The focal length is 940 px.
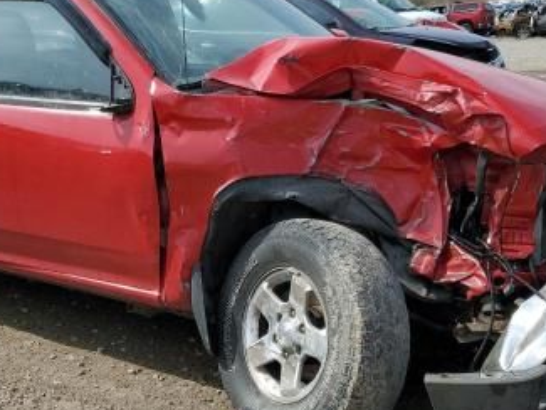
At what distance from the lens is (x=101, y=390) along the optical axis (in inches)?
166

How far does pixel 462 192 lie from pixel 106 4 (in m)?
1.83

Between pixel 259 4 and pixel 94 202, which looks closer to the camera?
pixel 94 202

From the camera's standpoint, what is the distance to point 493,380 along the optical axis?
3055 millimetres

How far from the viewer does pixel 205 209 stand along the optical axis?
3.80 meters

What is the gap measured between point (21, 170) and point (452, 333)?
209cm

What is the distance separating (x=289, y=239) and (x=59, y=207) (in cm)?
124

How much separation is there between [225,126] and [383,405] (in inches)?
48.1

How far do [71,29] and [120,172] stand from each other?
2.47 feet

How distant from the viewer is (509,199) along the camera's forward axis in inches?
132

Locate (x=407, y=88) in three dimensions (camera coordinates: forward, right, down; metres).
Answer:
(3.44, 0.48, -0.41)

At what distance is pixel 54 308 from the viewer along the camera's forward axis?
5.29m

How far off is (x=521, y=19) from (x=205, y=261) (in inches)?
1536

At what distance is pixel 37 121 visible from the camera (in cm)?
427

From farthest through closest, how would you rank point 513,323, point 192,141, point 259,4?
point 259,4 → point 192,141 → point 513,323

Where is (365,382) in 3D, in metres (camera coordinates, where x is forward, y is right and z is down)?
(3.29, 0.32, 0.62)

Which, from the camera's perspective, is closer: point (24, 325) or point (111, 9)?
point (111, 9)

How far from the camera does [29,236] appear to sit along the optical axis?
14.5 feet

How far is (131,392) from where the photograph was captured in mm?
4186

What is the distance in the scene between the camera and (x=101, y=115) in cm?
407

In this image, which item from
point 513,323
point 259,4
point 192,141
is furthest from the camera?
point 259,4

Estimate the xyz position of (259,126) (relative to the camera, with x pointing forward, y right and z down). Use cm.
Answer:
(364, -5, -30)

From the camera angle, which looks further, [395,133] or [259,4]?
[259,4]
